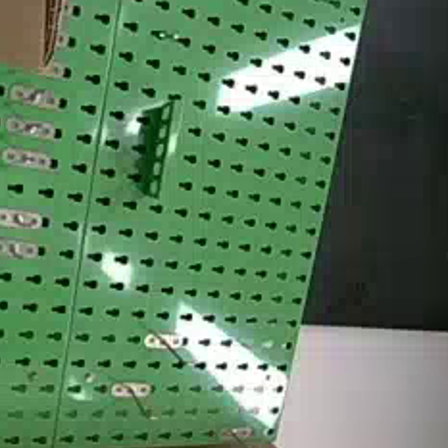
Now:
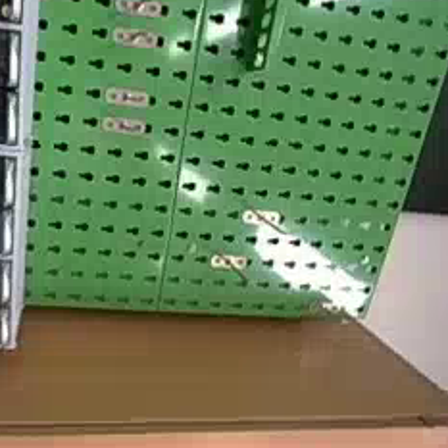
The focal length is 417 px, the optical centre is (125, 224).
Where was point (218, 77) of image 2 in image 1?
[114, 200]
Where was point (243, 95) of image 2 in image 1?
[141, 218]
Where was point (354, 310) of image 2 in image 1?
[265, 432]
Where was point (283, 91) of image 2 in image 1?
[181, 214]
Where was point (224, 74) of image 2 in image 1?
[120, 197]
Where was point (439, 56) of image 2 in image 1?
[319, 186]
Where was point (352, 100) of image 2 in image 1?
[247, 224]
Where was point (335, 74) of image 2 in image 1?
[230, 199]
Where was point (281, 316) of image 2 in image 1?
[190, 445]
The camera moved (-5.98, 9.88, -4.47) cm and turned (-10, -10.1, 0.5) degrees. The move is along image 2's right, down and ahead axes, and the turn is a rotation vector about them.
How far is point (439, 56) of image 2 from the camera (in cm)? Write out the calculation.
Match in image 1: (319, 186)
Lens distortion: too large to triangulate
Depth ≈ 78.4 cm
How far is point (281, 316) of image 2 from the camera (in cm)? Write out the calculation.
Match in image 1: (190, 445)
Lens distortion: small
Without the rotation = (190, 445) rotated by (10, 10.1, -0.5) degrees = (262, 365)
Shift in y = 365 - 316 = 49 px
Pixels from centre = 365 - 224 = 141 px
Depth = (focal length * move down - pixels from centre * move ahead) / shift = (417 * 9.88 - 141 * (-4.47)) / 49 = (4119.96 - (-630.27)) / 49 = 4750.23 / 49 = 96.9 cm
